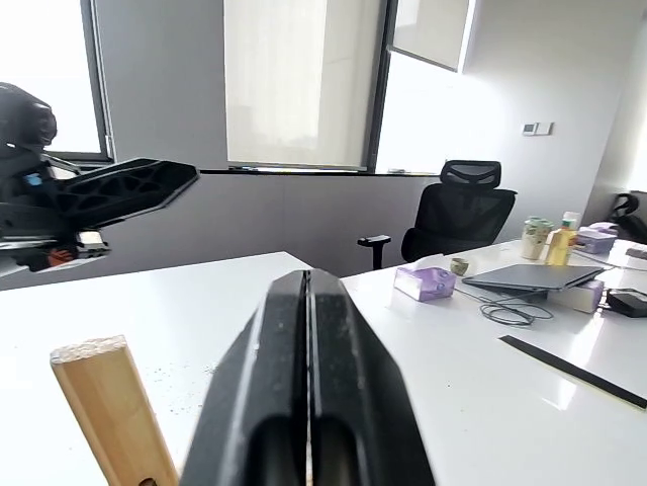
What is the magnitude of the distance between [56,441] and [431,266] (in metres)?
0.778

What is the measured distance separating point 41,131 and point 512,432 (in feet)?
1.870

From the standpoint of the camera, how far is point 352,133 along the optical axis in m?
1.946

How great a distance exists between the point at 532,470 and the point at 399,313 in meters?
0.367

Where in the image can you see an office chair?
(459, 218)

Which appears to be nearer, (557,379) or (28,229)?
(28,229)

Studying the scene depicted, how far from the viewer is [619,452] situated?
38.7 cm

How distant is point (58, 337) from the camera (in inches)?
21.14

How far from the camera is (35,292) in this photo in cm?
67.9

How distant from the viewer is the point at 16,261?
16.8cm

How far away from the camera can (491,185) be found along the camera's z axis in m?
1.660

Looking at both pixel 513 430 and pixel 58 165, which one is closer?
pixel 58 165

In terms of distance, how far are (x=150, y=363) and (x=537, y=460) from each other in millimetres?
555

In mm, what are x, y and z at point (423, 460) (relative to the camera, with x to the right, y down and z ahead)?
(18, 33, 51)

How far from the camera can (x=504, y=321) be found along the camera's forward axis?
27.42 inches

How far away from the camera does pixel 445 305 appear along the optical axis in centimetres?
75.3

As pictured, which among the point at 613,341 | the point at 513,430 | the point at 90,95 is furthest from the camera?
the point at 90,95

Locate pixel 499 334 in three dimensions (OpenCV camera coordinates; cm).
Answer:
(38.9, 15.5, 64.5)
